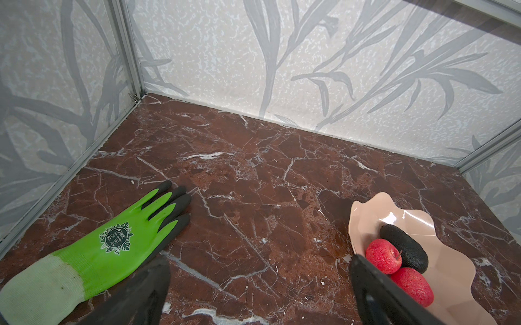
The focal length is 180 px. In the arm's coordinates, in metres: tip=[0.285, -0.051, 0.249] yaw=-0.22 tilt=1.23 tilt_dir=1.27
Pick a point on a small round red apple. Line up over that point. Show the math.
Small round red apple: at (382, 254)
Going straight down, the gripper lands at: (217, 319)
Error right in the image ≈ 0.284 m
Error up in the image ≈ 0.085 m
Image right, in the arm's axes = (cos(yaw), sin(yaw)) = (cos(-0.22), sin(-0.22)) = (0.976, -0.218)
Image up, in the arm's axes = (-sin(yaw), cos(yaw)) = (0.218, 0.976)
Move = error right * image right + error up * image up = 0.284 * (0.976, -0.218) + 0.085 * (0.218, 0.976) = (0.296, 0.021) m
Target = tip + move = (0.285, -0.051) + (0.296, 0.021) = (0.581, -0.030) m
Distance to move = sqrt(0.296^2 + 0.021^2) = 0.297 m
Lined up to begin with (within 0.02 m)? 0.297 >= 0.02, so no
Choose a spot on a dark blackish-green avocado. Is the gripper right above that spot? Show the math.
Dark blackish-green avocado: at (415, 259)
Going straight down, the gripper lands at: (217, 319)
Error right in the image ≈ 0.346 m
Error up in the image ≈ 0.079 m
Image right, in the arm's axes = (cos(yaw), sin(yaw)) = (cos(-0.22), sin(-0.22)) = (0.976, -0.218)
Image up, in the arm's axes = (-sin(yaw), cos(yaw)) = (0.218, 0.976)
Move = error right * image right + error up * image up = 0.346 * (0.976, -0.218) + 0.079 * (0.218, 0.976) = (0.355, 0.002) m
Target = tip + move = (0.285, -0.051) + (0.355, 0.002) = (0.640, -0.049) m
Distance to move = sqrt(0.355^2 + 0.002^2) = 0.355 m
Lined up (within 0.02 m)? 0.355 >= 0.02, so no
